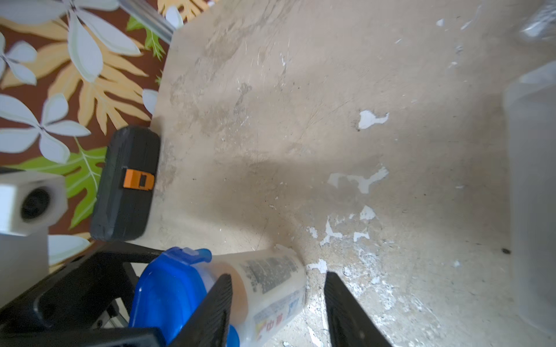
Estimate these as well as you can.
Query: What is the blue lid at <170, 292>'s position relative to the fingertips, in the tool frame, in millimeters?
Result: Left by 67mm, down by 29mm, forward by 15mm.
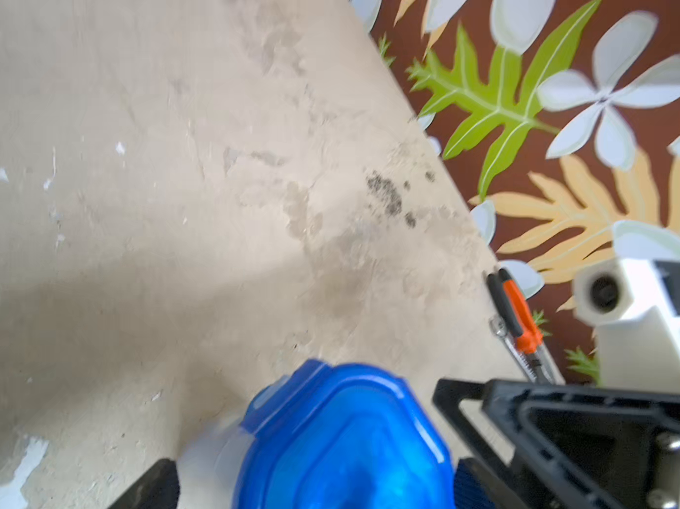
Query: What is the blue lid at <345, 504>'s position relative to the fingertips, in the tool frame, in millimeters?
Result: Right by 7mm, down by 10mm, back by 1mm.
